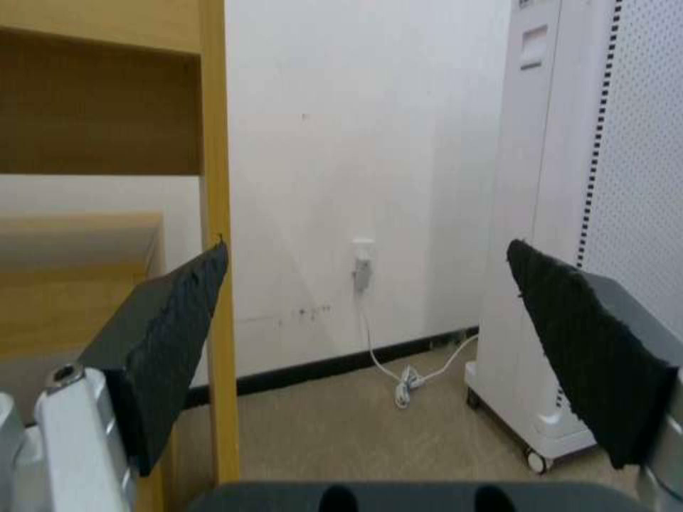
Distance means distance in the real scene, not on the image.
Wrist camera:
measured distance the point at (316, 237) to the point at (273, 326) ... 10 inches
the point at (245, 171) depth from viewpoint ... 40 inches
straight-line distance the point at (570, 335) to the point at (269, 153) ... 40 inches
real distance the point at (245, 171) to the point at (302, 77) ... 11 inches
